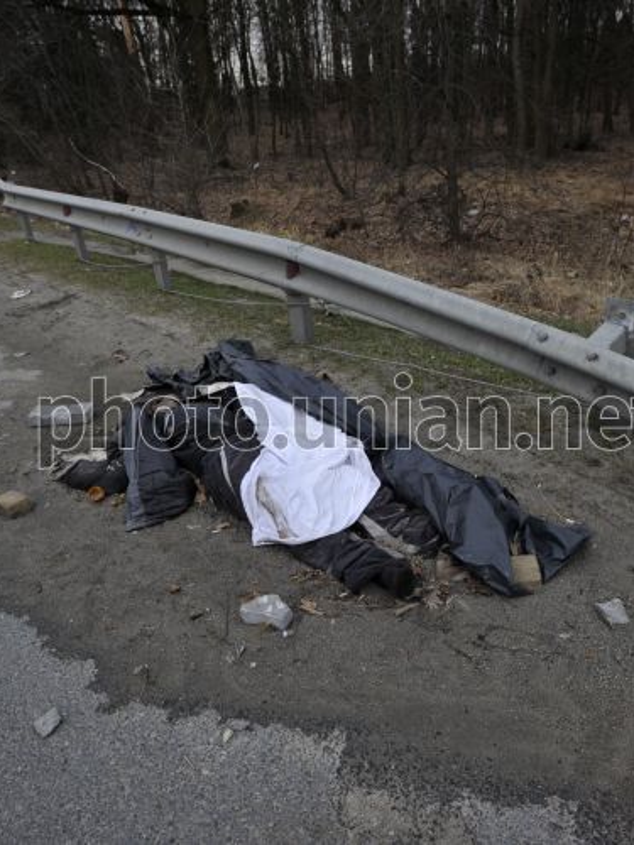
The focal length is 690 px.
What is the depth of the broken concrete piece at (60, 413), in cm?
402.7
